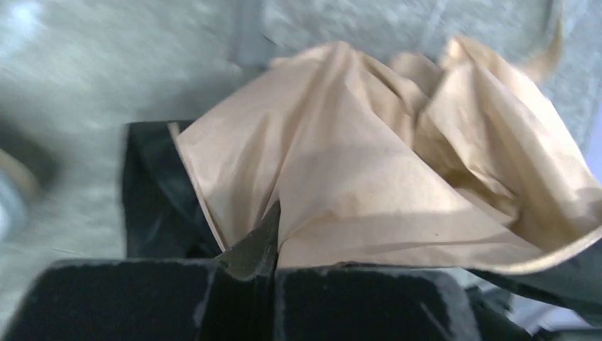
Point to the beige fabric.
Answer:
(370, 163)

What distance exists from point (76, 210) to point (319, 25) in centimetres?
20.9

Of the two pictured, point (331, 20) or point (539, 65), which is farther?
point (539, 65)

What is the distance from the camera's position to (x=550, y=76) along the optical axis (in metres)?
0.410

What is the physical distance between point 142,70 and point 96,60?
2.4 cm

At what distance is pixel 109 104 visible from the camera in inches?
7.15

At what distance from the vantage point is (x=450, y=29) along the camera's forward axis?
0.989ft

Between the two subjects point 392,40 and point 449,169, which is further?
point 392,40

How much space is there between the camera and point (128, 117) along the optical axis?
188 mm

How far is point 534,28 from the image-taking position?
36.8cm

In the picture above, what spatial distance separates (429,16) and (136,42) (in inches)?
9.88

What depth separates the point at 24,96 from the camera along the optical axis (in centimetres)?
16.3

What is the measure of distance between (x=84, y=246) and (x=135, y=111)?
9.2cm

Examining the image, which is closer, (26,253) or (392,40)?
(26,253)

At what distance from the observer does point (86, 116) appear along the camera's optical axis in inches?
6.98

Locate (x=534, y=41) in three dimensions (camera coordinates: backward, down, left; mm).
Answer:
(-374, -161, -289)

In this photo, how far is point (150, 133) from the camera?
7.34 inches

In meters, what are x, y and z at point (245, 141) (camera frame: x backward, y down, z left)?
(-0.167, -0.017, 0.030)
